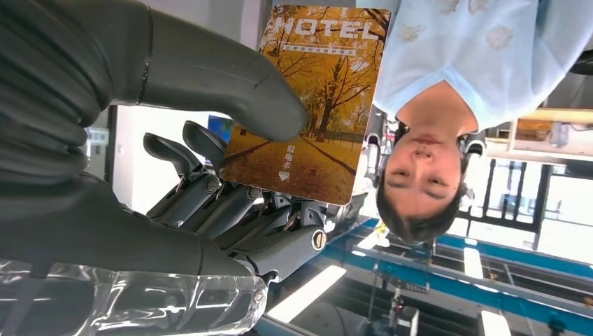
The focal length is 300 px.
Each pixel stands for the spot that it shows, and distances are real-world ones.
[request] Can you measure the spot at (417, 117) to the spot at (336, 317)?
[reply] Around 105.9 inches.
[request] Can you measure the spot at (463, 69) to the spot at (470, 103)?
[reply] Around 2.6 inches.
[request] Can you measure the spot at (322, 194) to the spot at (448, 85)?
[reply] Around 22.2 inches.
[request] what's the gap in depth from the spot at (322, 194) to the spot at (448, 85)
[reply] Around 17.9 inches.
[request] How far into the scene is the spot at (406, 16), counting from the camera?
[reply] Around 23.3 inches.
